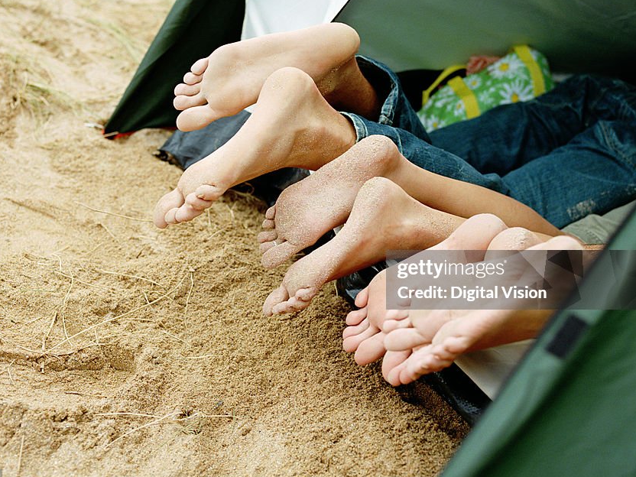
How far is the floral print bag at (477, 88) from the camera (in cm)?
191.1
